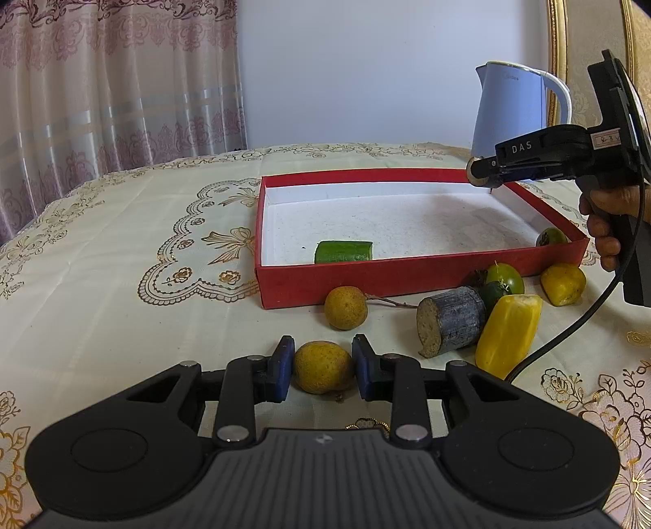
What does the brown fruit located at x=346, y=307 measure across? -> 2.7 cm.
Determine the distance from the yellow fruit located at x=563, y=284 to the cream embroidered cloth located at x=122, y=265. -> 39.7 cm.
hey which is further back, the red tray located at x=366, y=279 or the cream embroidered cloth located at x=122, y=265 -> The cream embroidered cloth.
The green fruit located at x=550, y=237 and the yellow fruit located at x=563, y=284: which is further from the camera? -> The green fruit.
which of the round yellow-brown fruit located at x=322, y=367 and the brown fruit located at x=346, y=307 does the camera see from farther away -> The brown fruit.
